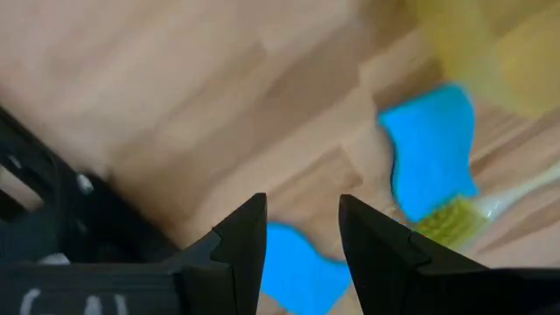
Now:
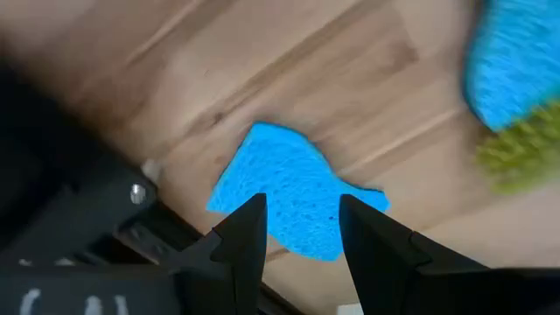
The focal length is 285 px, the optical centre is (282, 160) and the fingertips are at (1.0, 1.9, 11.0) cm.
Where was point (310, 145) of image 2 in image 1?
[299, 236]
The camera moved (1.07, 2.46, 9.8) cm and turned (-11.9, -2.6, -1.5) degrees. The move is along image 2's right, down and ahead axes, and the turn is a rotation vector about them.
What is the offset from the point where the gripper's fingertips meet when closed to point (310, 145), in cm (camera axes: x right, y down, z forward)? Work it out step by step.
In image 1: (299, 236)
Lens distortion: small
Without the rotation = (299, 236) rotated by (11.9, 2.6, 1.5) degrees = (310, 176)
Shift in y = 176 − 145 = 31 px
Pixels from centre = 176 − 160 = 16 px
Depth = (focal length × move down − pixels from centre × move ahead) / shift = (285 × 2.46 − 16 × 9.8) / 31 = (701.1 − 156.8) / 31 = 544.3 / 31 = 17.6 cm
Right of the camera = (x − centre x) × depth / focal length = (310 − 282) × 17.6 / 285 = 1.7 cm
Down from the camera = (y − centre y) × depth / focal length = (145 − 160) × 17.6 / 285 = -0.9 cm
From the fingertips = (right, down, depth) − fingertips = (1.7, -0.9, 17.6) − (1.0, 1.9, 11.0) = (0.7, -2.8, 6.6) cm
Is that point where the fingertips would close? no
